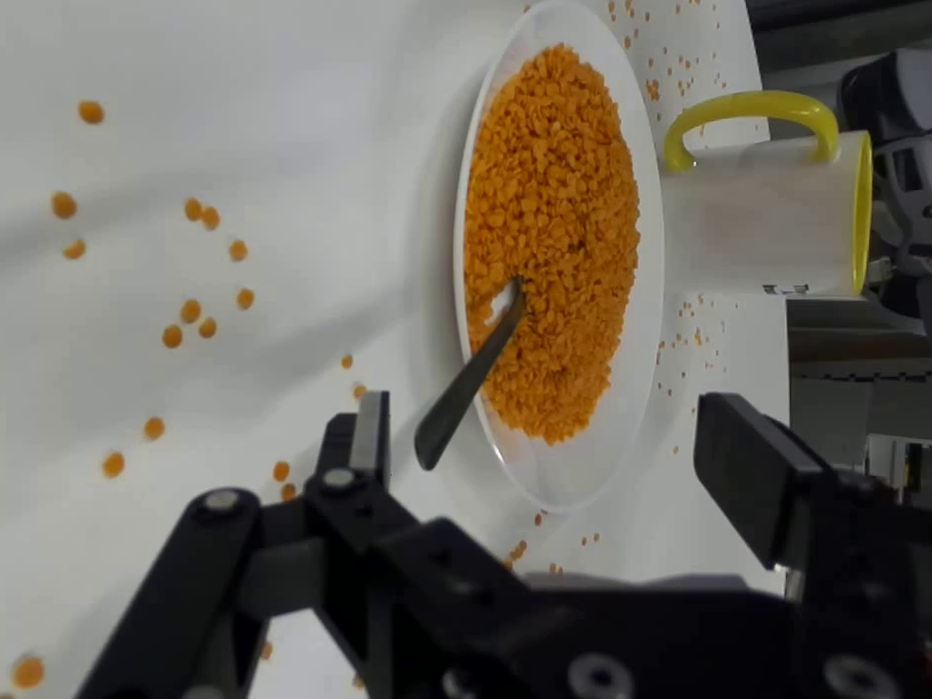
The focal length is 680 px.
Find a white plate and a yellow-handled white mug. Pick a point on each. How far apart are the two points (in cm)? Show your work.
White plate: pixel (563, 471), depth ≈ 26.7 cm
Yellow-handled white mug: pixel (766, 200), depth ≈ 32.8 cm
Offset across the image ≈ 16.3 cm
Depth offset = 32.8 − 26.7 = 6.1 cm
Straight-line distance = √(offset across the image² + depth offset²) = √(16.3² + 6.1²) = 17.4 cm
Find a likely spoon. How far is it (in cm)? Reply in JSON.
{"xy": [435, 432], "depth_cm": 16.5}
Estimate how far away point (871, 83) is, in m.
1.289
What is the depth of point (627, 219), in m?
0.268
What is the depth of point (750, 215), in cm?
33.3
